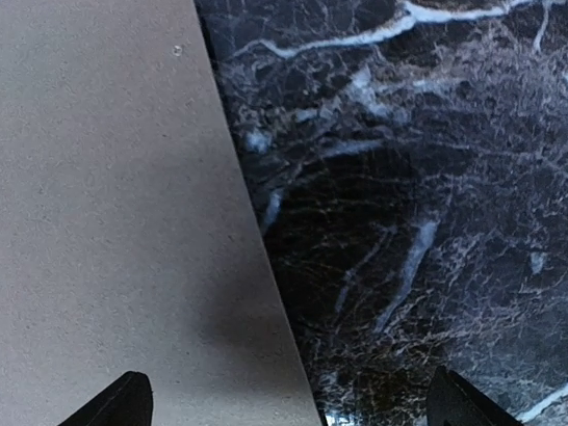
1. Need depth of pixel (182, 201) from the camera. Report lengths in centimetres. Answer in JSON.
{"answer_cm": 12.3}
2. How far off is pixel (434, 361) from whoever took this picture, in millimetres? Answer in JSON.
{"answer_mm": 110}
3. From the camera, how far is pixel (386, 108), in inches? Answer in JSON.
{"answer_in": 4.6}
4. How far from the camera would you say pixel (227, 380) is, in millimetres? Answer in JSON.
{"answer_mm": 118}
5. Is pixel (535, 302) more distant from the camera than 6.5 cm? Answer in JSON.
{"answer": true}
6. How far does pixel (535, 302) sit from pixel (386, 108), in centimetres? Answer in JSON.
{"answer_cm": 8.9}
